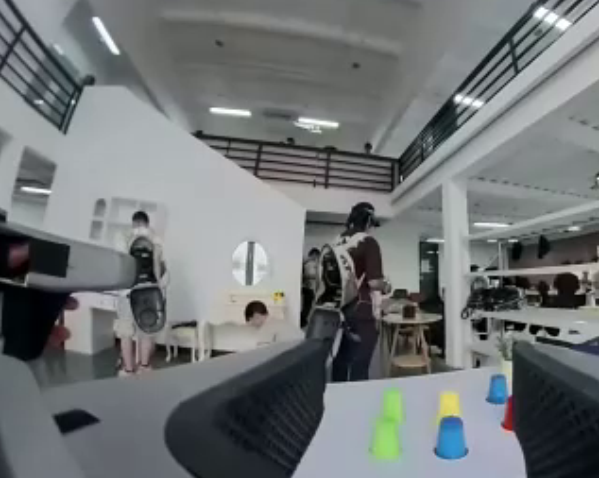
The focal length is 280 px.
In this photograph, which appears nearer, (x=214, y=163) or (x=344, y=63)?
(x=214, y=163)

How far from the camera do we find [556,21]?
55.87 inches

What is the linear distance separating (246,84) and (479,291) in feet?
25.565

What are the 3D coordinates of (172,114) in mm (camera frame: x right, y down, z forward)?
(-4184, -3711, 8917)

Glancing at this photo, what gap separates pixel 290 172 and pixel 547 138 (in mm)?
4832

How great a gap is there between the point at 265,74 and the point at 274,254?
5419mm

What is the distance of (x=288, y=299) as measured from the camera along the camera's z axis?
4.107m

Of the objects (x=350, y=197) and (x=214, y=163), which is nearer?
(x=214, y=163)

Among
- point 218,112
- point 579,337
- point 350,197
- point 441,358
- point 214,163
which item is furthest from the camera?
point 218,112

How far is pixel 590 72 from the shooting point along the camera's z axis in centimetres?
104.9

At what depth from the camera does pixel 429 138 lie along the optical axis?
446.7 cm

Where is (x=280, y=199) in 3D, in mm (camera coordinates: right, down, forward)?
(-285, -571, 4328)

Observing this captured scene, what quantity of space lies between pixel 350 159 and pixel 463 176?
3.277m

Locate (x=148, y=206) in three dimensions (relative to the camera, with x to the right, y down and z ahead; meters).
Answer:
(-2.107, -0.392, 4.094)

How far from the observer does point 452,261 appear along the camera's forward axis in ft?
10.306

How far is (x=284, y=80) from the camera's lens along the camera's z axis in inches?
288.04

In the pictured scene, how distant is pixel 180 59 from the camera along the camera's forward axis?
6.998m

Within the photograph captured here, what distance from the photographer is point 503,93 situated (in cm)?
196.2

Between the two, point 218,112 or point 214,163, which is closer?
point 214,163

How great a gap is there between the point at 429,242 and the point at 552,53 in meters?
5.819

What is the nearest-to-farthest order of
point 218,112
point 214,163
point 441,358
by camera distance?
1. point 441,358
2. point 214,163
3. point 218,112

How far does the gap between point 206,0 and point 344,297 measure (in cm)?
645.5

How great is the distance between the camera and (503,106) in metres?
1.995
